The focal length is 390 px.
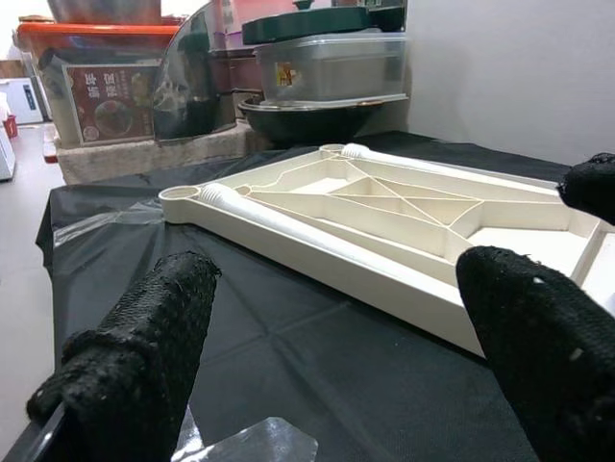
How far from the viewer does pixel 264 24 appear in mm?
837

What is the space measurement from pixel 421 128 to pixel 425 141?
8.6cm

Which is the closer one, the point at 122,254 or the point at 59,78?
the point at 122,254

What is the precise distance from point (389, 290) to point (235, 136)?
2.902 feet

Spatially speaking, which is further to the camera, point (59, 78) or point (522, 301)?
point (59, 78)

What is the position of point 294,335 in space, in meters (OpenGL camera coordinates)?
(-0.013, -0.076, -0.295)

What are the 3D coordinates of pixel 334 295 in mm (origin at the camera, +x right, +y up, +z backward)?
(20, -53, -344)

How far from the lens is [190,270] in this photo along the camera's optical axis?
0.087 metres

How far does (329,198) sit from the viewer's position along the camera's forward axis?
18.66 inches

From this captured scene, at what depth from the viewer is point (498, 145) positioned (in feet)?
2.615

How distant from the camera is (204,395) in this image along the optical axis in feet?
0.806

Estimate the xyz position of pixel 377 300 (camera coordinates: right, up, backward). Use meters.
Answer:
(0.053, -0.054, -0.318)

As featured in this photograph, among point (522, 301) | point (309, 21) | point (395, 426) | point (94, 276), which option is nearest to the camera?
point (522, 301)

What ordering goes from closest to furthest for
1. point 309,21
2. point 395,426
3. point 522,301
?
point 522,301 < point 395,426 < point 309,21

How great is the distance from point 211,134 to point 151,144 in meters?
0.169

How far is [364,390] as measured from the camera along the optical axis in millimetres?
244

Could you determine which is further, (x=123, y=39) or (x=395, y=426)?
(x=123, y=39)

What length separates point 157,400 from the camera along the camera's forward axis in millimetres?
66

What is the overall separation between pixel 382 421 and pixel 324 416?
34mm

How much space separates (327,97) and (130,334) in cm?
84.8

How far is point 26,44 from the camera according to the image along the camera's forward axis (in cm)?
84.3

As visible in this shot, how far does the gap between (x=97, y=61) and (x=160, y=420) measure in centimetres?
105.4

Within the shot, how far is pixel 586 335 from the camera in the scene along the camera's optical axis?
63 millimetres
